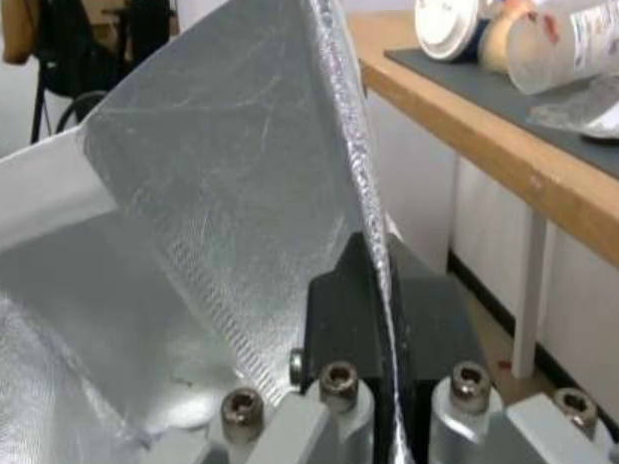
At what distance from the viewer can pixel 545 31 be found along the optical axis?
423mm

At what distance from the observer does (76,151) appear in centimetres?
21.5

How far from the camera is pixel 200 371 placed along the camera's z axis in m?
0.245

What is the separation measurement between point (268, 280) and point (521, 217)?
4.173ft

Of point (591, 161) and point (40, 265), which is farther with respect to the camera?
point (591, 161)

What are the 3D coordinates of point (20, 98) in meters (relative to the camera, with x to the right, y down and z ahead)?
(-1.414, -0.489, 2.464)

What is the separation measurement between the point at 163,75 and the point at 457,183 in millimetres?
1504

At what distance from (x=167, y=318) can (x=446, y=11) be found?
0.439 meters

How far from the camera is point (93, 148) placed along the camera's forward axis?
0.698 feet

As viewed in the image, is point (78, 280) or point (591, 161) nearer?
point (78, 280)

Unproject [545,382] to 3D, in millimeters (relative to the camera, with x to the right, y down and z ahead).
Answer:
(634, 304, 1277)

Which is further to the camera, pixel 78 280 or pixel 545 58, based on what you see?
pixel 545 58

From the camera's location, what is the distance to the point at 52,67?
2036mm

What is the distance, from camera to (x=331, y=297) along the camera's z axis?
0.384ft

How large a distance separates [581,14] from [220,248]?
383 millimetres

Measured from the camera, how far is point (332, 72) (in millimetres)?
153

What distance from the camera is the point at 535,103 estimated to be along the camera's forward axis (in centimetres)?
43.1

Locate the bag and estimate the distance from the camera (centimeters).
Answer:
(233, 184), 20.9 centimeters
